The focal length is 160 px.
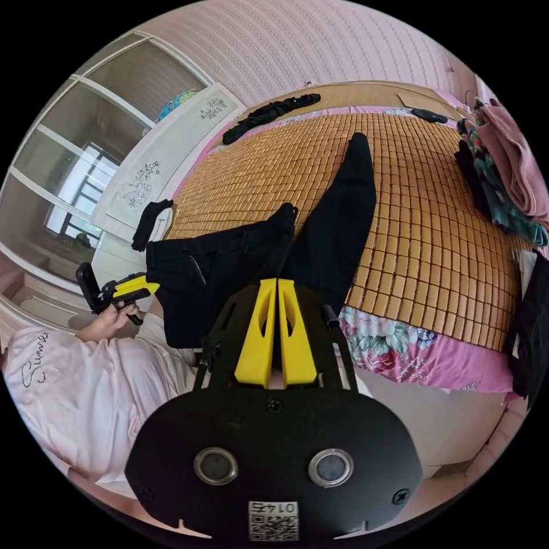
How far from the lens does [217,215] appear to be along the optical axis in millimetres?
497

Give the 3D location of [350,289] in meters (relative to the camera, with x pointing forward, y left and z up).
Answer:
(0.241, -0.122, -0.013)

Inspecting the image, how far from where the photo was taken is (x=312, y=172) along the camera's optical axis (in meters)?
0.363

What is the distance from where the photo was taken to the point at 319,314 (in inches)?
3.40

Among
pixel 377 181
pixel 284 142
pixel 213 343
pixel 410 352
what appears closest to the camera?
pixel 213 343

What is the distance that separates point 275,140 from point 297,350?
76.0cm

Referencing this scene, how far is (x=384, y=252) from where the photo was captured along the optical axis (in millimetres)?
229

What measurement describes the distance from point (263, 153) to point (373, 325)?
67.2 cm

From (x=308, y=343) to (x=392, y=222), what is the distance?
0.942 ft

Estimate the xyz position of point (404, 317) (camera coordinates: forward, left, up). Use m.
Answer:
(0.189, -0.192, -0.053)

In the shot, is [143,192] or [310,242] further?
[143,192]

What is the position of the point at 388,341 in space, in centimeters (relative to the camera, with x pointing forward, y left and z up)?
(19.4, -16.8, -8.9)

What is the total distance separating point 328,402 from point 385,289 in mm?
230

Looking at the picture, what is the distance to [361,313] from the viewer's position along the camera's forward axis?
226mm

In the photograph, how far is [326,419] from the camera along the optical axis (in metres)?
0.039

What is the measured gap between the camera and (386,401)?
43.0 centimetres

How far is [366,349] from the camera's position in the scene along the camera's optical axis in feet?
0.688

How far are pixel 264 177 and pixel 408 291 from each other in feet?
1.606

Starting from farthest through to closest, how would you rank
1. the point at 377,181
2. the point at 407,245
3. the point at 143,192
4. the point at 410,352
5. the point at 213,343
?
the point at 143,192 → the point at 377,181 → the point at 407,245 → the point at 410,352 → the point at 213,343

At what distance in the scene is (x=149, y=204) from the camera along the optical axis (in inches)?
26.55

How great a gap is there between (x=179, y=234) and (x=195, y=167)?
68.9 cm

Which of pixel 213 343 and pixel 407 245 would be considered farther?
pixel 407 245

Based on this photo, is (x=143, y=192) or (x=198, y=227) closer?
(x=198, y=227)
